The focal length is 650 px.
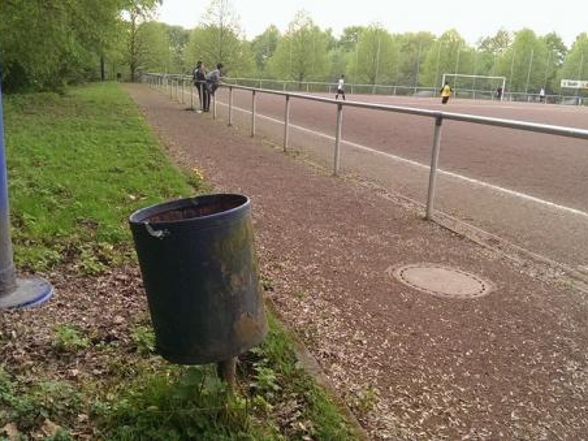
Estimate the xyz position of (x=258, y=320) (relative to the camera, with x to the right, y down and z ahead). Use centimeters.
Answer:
(-15, 41, 264)

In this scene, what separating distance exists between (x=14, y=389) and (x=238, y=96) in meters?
33.5

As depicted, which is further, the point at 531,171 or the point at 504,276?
the point at 531,171

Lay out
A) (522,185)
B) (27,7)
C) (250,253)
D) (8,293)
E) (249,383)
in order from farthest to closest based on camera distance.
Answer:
1. (27,7)
2. (522,185)
3. (8,293)
4. (249,383)
5. (250,253)

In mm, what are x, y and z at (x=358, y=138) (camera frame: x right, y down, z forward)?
(1579, -2008, 15847)

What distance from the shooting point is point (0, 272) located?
3.99m

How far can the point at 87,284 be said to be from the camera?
14.4 feet

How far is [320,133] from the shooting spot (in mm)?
16589

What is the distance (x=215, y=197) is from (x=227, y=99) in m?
29.7

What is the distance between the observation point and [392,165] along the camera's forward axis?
445 inches

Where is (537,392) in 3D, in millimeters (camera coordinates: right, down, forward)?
(1230, 866, 3254)

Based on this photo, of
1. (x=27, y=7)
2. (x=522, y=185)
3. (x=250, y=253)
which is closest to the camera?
(x=250, y=253)

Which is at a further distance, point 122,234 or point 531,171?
point 531,171

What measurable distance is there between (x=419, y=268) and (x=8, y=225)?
3053mm

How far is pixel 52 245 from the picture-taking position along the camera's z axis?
520 cm

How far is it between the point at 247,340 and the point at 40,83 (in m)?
26.9

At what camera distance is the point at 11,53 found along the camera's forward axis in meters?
18.6

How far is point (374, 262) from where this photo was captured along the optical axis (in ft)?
17.6

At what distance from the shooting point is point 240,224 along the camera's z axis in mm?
2467

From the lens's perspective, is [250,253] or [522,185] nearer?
[250,253]

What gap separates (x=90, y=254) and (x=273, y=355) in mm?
2226

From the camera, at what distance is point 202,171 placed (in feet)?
31.4

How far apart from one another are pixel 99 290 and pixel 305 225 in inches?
106
